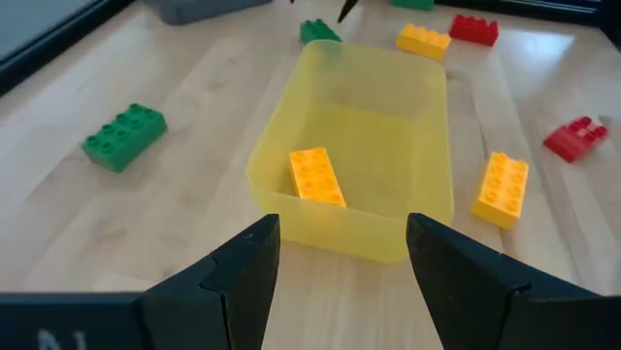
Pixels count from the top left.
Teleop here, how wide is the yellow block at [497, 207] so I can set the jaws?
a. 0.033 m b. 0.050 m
a

